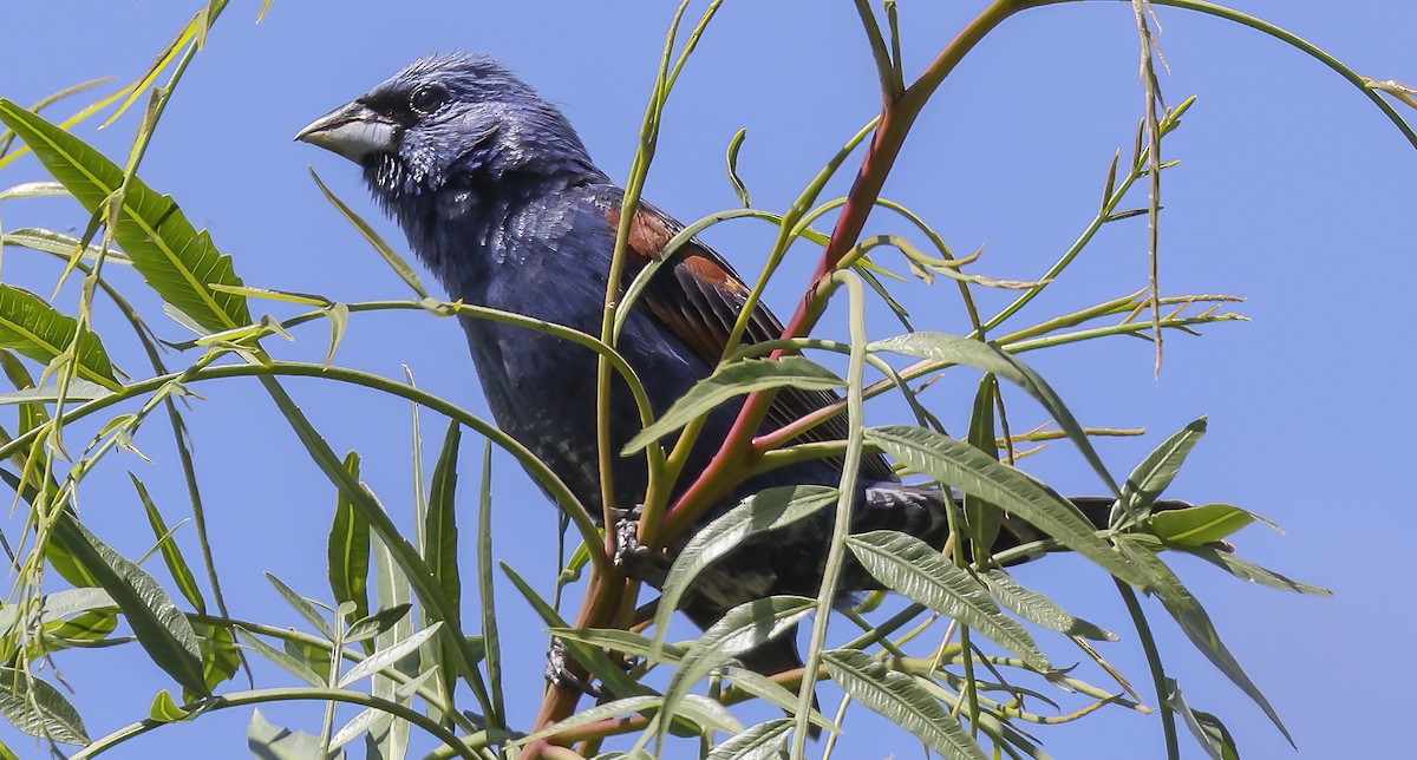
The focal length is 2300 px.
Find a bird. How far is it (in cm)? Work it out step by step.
Position in the image: (557, 268)
Edge pixels: (376, 86), (869, 590)
Apparent size = √((869 − 376)² + (590 − 86)²) = 705 px
Physical size ≈ 11.5 cm
Distance = focal length × physical size ÷ apparent size = 2300 × 11.5 ÷ 705 = 37.5 cm
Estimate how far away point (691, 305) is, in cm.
37.5
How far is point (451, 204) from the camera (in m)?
0.39
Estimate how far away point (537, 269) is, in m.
0.37
